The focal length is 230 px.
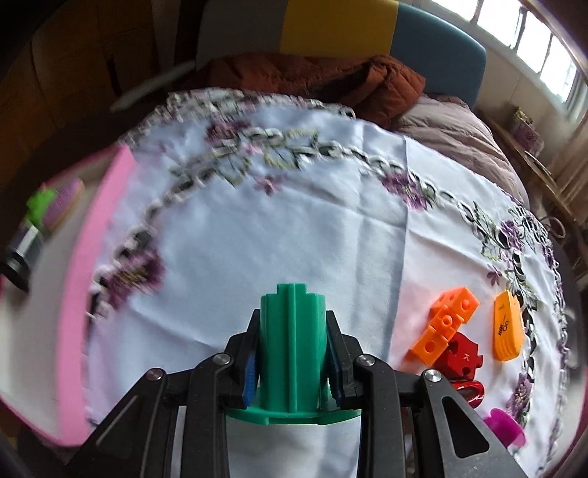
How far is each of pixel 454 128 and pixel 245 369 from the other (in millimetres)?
586

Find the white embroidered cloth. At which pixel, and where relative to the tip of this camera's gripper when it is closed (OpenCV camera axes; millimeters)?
(294, 228), offset (0, -60, 52)

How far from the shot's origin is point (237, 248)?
0.167m

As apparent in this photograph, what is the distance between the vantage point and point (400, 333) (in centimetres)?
14.6

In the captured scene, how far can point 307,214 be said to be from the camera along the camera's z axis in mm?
190

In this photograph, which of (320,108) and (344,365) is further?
(320,108)

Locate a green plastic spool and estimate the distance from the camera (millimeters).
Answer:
[291,331], 85 millimeters

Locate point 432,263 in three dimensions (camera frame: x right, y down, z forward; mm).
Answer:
(129, 5, 180)

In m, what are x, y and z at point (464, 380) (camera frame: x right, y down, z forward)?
(0.130, 0.093, 0.115)

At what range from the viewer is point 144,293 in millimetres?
138

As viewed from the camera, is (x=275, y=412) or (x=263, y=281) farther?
(x=263, y=281)

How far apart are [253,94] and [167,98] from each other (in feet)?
0.534

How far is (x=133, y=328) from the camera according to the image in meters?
0.125

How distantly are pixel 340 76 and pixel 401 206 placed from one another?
458 mm

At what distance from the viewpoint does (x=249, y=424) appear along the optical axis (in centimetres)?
10.8

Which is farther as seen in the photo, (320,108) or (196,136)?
(320,108)

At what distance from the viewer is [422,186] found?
233 mm

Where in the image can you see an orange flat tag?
(507, 325)

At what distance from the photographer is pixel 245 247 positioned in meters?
0.168

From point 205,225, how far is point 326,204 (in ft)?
0.347
